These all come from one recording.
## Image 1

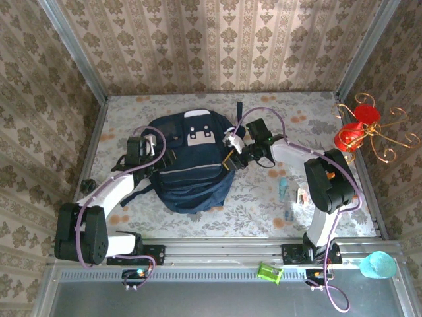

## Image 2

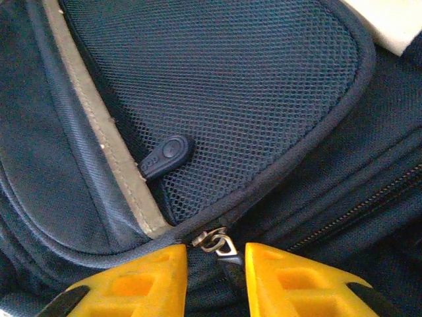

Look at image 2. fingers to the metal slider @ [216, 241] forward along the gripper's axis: 6 mm
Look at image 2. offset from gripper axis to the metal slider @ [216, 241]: Right: 0 mm, up: 2 mm
